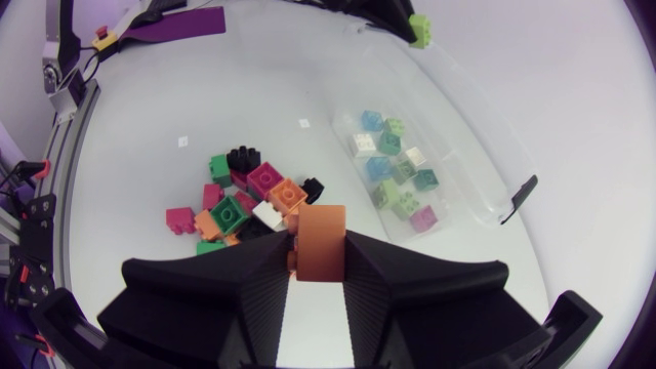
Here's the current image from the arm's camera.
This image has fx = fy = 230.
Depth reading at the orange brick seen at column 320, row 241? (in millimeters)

Looks like 86 millimetres.

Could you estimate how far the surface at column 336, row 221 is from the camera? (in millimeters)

Estimated at 88 millimetres.

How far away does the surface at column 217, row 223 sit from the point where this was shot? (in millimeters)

The camera is 229 millimetres from the surface at column 217, row 223.

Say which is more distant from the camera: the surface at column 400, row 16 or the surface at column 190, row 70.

My answer is the surface at column 190, row 70.

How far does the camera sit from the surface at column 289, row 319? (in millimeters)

Roughly 224 millimetres from the viewpoint.

